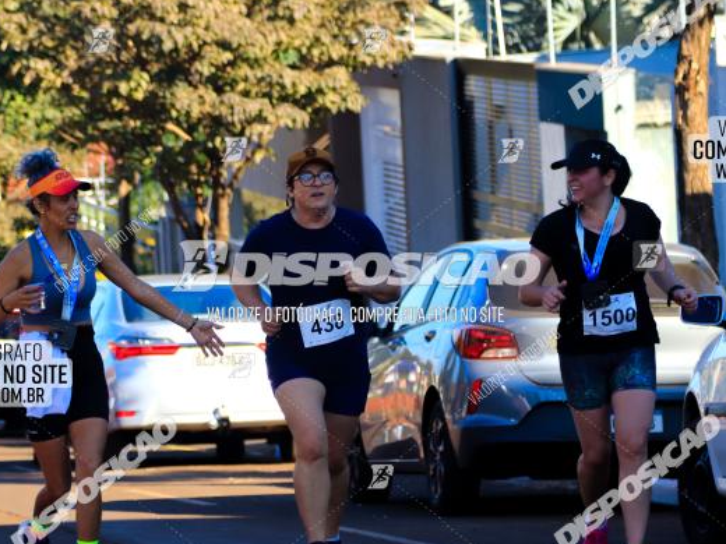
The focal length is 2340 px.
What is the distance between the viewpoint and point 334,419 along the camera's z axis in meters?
10.7

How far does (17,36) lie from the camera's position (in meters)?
32.2

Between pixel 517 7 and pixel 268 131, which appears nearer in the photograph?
pixel 268 131

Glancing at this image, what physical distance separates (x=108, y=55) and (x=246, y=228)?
2540 cm

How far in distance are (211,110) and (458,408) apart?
18.5 m

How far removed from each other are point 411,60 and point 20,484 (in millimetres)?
20765

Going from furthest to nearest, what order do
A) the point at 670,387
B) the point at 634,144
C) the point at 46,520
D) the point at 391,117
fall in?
the point at 391,117 > the point at 634,144 > the point at 670,387 > the point at 46,520

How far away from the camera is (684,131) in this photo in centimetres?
2056

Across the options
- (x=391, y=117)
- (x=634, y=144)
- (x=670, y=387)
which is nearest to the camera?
(x=670, y=387)

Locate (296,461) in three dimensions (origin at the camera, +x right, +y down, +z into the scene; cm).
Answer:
(-30, 85, 1052)

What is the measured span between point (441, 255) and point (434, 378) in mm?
1276

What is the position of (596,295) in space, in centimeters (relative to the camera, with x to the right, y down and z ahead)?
(105, 10, 1050)

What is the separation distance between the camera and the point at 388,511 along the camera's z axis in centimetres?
1587

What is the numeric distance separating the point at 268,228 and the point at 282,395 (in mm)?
784

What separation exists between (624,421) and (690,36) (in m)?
10.5

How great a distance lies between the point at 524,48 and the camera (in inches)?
1943

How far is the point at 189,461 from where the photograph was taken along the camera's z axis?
2374 centimetres

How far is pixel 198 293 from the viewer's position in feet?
68.9

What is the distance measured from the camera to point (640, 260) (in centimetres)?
1060

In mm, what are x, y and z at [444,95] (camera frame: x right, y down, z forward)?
(1340, -2898, 38367)

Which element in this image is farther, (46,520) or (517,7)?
(517,7)

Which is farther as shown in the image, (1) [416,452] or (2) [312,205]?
(1) [416,452]

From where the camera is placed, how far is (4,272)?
1008 centimetres
